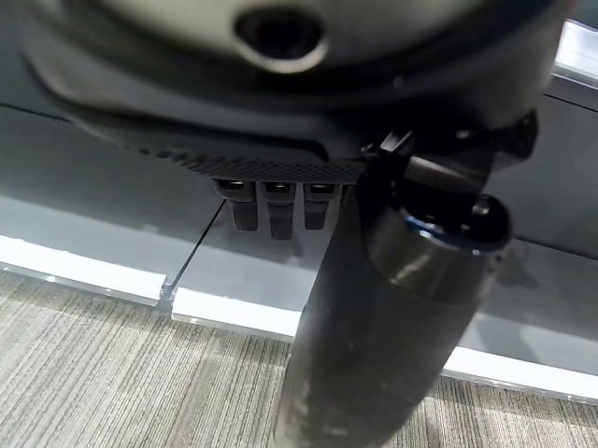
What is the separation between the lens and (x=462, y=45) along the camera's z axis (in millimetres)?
43

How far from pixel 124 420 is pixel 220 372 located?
12.6 centimetres

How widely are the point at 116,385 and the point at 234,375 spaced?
0.158 metres

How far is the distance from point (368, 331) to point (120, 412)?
0.460 metres

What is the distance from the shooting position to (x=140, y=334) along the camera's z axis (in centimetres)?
43.7

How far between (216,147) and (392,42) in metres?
0.040

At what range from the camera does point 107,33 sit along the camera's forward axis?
0.041m

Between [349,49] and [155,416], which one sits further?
[155,416]

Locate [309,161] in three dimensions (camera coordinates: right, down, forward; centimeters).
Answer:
(-0.1, -1.8, 6.7)

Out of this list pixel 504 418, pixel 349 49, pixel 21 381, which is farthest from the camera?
pixel 504 418

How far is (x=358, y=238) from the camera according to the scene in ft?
0.202

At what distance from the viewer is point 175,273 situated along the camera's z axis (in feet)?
1.213

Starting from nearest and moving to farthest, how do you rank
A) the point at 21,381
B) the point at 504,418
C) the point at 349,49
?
the point at 349,49
the point at 21,381
the point at 504,418

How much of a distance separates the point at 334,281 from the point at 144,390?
0.451 m

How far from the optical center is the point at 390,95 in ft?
0.164

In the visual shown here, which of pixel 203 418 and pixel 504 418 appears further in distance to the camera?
pixel 504 418

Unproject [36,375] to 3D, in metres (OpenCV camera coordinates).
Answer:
(-0.377, 0.191, 0.381)

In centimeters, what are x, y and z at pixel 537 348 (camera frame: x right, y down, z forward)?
(32.2, 16.1, 40.2)

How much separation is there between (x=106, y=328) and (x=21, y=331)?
0.115 metres

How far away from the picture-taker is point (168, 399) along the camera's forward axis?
0.393 metres

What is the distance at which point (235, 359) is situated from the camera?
1.445ft

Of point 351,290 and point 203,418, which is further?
point 203,418

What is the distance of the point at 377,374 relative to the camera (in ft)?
0.228
